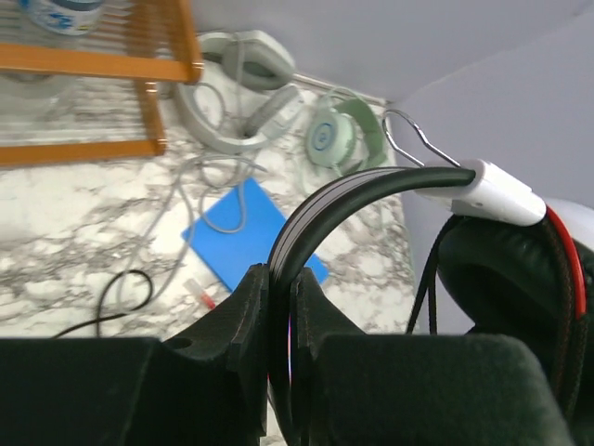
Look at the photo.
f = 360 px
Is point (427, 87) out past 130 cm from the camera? no
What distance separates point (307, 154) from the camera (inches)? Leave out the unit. 28
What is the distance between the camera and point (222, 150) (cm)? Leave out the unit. 58
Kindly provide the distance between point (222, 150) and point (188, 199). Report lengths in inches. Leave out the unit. 4
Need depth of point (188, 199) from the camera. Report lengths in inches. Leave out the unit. 21
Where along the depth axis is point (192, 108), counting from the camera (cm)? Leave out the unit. 52
